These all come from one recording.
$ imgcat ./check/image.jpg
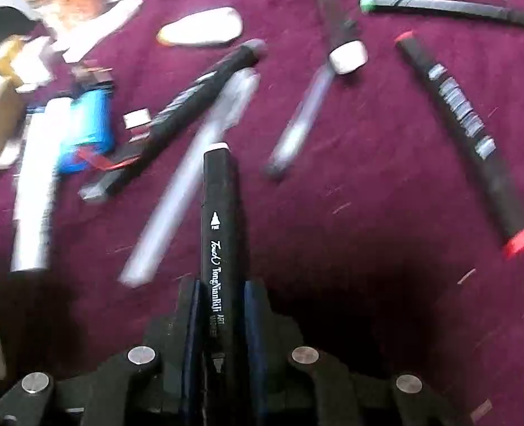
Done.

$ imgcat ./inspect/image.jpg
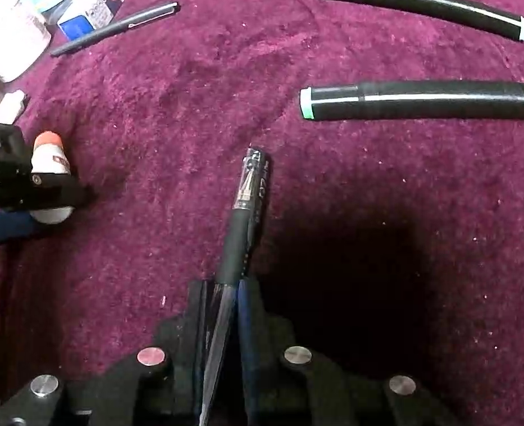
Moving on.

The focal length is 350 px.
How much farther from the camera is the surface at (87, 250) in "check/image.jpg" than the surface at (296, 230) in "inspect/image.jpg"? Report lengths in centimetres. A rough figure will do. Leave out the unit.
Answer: 3
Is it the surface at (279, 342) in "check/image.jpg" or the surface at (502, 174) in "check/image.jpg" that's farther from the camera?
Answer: surface at (502, 174) in "check/image.jpg"
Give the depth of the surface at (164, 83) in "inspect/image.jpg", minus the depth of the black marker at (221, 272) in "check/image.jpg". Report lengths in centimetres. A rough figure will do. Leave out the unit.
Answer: 8
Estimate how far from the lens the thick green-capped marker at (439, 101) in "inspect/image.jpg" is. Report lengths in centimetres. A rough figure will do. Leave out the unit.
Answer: 13
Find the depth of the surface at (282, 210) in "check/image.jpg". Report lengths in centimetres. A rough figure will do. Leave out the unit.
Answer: 15
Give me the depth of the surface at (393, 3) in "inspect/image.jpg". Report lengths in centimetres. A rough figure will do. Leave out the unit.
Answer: 18
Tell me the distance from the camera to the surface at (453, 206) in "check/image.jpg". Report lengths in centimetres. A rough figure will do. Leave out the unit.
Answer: 13
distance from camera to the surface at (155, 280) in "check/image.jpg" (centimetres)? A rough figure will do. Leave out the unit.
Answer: 15
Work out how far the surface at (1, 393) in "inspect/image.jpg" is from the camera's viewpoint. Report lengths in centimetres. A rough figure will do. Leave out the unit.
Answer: 13
